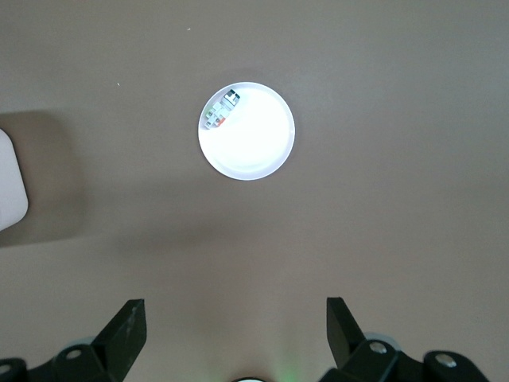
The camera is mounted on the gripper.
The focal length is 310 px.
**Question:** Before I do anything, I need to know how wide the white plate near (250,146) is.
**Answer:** 0.182m or so.

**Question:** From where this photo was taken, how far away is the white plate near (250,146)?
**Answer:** The camera is 0.606m from the white plate near (250,146).

